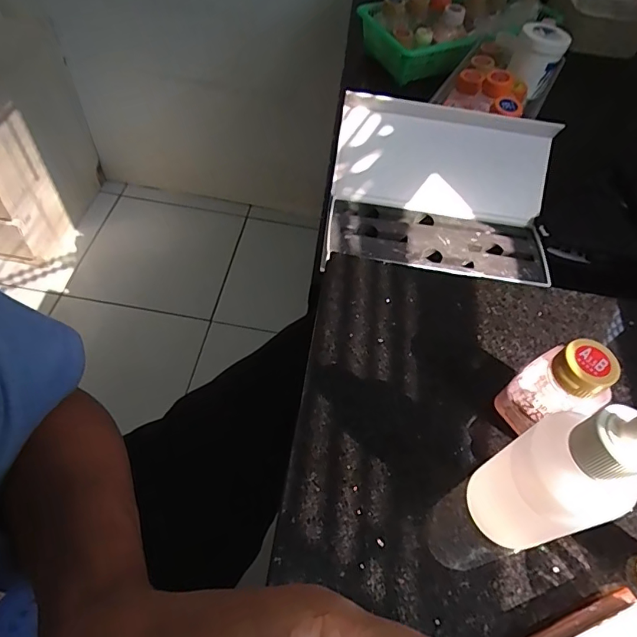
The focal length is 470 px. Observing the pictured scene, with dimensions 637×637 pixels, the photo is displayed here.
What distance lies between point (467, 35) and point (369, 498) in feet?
2.175

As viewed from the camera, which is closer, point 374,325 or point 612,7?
point 374,325

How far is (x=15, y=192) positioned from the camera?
1139 mm

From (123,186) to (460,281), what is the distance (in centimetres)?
141.1

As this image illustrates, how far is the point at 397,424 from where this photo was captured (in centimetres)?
29.6

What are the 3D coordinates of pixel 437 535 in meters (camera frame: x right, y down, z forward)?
(0.066, 0.121, 0.260)

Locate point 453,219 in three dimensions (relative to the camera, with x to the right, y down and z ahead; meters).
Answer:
(0.137, -0.101, 0.476)

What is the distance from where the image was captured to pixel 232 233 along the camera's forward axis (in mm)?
1476

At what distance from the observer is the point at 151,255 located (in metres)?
1.503

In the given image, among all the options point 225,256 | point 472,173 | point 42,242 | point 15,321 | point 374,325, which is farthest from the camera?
point 225,256

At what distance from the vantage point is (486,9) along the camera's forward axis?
2.168ft

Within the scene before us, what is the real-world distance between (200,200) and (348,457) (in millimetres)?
1352

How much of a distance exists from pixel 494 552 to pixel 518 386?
0.095m

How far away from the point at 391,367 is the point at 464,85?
0.402 m

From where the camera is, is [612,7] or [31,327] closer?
[31,327]

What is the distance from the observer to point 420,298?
351 mm

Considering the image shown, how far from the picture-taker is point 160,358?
51.46 inches

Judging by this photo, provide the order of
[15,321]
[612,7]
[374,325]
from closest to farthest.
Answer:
[15,321]
[374,325]
[612,7]

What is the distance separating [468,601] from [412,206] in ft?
1.158

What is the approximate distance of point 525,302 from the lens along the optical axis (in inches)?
14.12

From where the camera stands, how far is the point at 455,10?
633 millimetres

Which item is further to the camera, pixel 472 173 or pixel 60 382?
pixel 472 173

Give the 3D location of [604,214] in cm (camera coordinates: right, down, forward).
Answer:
(29.7, -10.8, 48.6)
